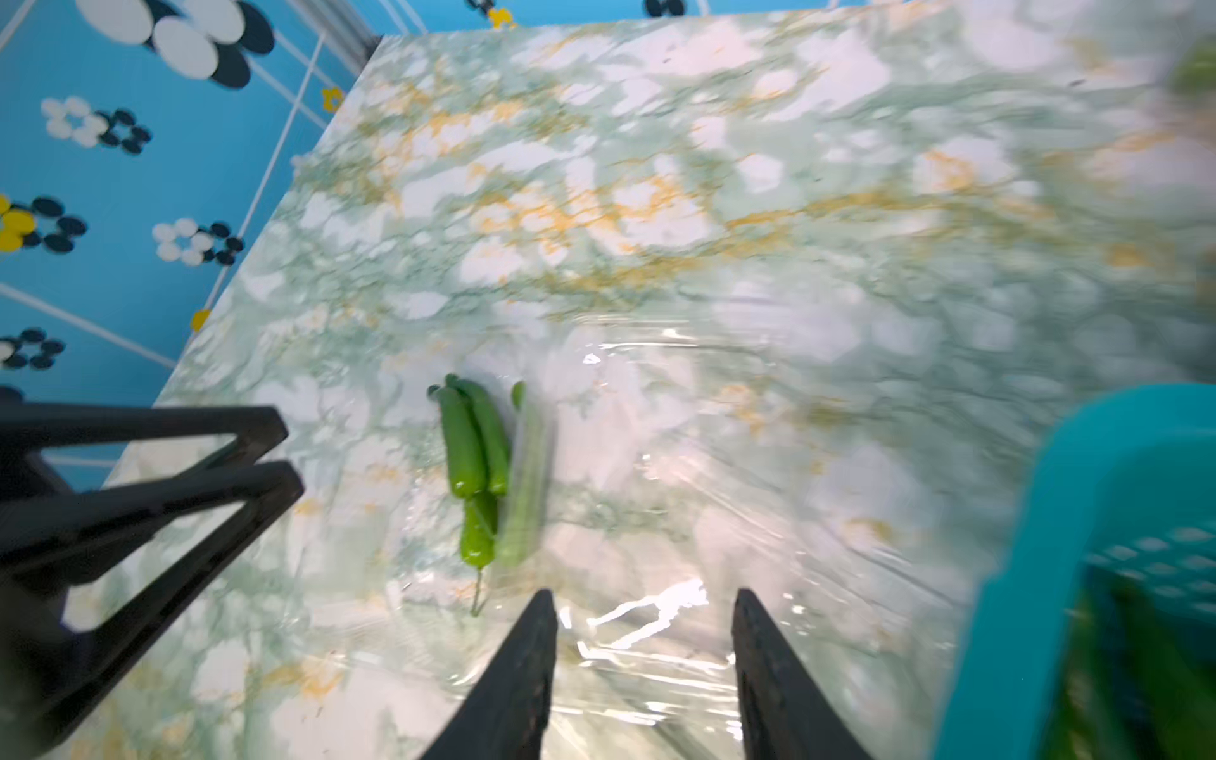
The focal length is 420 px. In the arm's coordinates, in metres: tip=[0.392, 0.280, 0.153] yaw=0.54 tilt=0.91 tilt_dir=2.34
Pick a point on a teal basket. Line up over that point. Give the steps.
Teal basket: at (1099, 486)
Going straight down, the gripper lands at: (706, 592)
Error right in the image ≈ 0.113 m
Error up in the image ≈ 0.028 m
Image right, in the arm's axes = (cos(yaw), sin(yaw)) = (cos(0.54), sin(0.54)) = (0.858, 0.514)
Image up, in the arm's axes = (-sin(yaw), cos(yaw)) = (-0.514, 0.858)
Move = error right × image right + error up × image up = 0.113 × (0.858, 0.514) + 0.028 × (-0.514, 0.858) = (0.083, 0.082) m
Target = tip + move = (0.392, 0.280) + (0.083, 0.082) = (0.475, 0.362) m
Length of the move = √(0.083² + 0.082²) = 0.117 m
Already lined up (within 0.02 m)? 0.117 ≥ 0.02, so no
